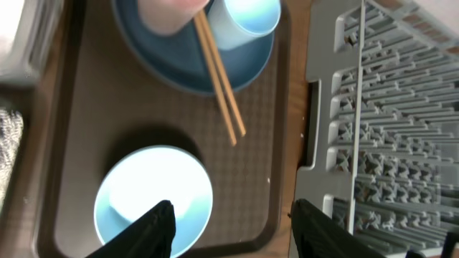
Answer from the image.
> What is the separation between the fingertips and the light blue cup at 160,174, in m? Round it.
0.20
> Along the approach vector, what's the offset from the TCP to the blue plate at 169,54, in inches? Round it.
9
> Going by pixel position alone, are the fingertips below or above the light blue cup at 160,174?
below
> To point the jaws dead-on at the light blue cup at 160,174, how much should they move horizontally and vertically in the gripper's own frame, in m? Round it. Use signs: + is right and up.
[-0.08, -0.10]
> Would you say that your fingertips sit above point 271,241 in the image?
yes
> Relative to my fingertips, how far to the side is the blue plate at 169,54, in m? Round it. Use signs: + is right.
-0.08
